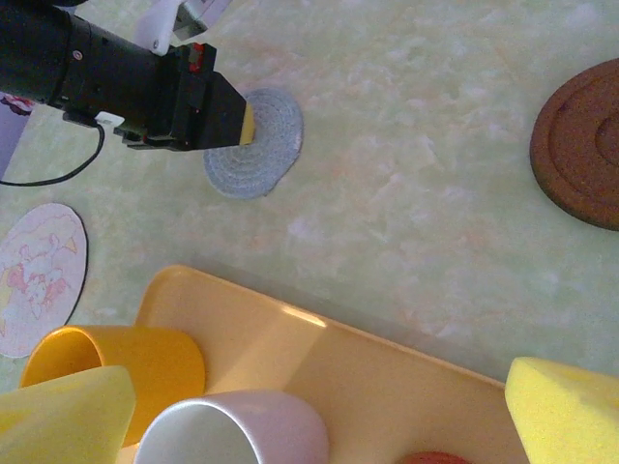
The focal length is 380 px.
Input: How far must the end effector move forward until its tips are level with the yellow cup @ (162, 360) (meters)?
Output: 0.128 meters
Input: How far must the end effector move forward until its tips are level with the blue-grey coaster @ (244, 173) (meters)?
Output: 0.257 meters
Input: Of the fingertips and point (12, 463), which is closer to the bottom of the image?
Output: Point (12, 463)
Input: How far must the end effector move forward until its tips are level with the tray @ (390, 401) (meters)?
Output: 0.104 meters
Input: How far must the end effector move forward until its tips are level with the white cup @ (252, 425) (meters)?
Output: 0.050 meters
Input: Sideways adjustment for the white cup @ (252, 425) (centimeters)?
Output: 2.9 centimeters left
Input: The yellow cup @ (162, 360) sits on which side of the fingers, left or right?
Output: Left
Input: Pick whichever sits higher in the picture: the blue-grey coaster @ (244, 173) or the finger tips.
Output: The blue-grey coaster @ (244, 173)
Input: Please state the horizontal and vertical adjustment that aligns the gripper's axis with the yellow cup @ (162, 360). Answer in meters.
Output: 0.105 meters left, 0.116 meters down
